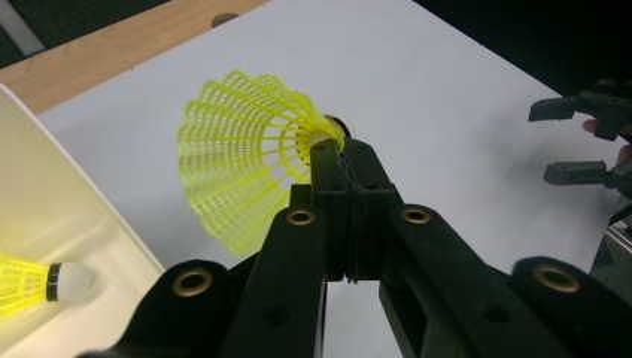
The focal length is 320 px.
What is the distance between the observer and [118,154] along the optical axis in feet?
1.01

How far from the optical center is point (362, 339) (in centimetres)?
26.5

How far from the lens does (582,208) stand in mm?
372

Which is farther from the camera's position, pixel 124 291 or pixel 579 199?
pixel 579 199

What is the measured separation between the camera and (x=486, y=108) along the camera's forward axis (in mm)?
428

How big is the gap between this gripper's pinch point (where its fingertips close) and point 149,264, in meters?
0.22

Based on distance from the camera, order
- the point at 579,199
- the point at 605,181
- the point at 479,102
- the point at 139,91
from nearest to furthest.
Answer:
the point at 605,181 < the point at 139,91 < the point at 579,199 < the point at 479,102

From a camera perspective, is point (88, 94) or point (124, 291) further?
point (88, 94)

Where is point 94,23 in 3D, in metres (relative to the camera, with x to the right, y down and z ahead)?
(-0.881, -0.621, 1.276)

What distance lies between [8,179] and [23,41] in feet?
4.44

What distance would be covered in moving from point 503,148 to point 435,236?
388mm

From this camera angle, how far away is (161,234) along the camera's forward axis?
278 millimetres

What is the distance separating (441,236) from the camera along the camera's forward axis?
2.78 inches

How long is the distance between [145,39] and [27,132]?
0.28 metres

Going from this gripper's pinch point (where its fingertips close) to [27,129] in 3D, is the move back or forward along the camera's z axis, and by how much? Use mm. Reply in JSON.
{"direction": "forward", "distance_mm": 77}

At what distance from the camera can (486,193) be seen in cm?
35.9

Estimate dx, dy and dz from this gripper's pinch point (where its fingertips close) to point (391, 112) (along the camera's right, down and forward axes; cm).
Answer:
(8.7, -7.6, 28.5)

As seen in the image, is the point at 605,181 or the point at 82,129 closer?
the point at 605,181

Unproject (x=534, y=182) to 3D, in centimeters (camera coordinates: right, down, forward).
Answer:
(25.7, 0.4, 37.8)

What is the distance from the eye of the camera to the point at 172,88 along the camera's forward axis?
356 millimetres

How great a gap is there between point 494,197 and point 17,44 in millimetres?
1556

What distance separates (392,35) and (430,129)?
0.17 meters

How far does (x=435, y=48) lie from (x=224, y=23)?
30.5 centimetres

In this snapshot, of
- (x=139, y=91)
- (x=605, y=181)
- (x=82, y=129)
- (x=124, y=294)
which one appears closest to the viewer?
(x=124, y=294)

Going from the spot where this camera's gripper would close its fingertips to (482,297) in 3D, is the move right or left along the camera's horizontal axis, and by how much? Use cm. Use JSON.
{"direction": "right", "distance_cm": 2.3}

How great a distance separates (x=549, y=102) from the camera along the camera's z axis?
0.32 m

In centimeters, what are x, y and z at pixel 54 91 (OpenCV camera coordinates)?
(-28.6, -9.6, 35.0)
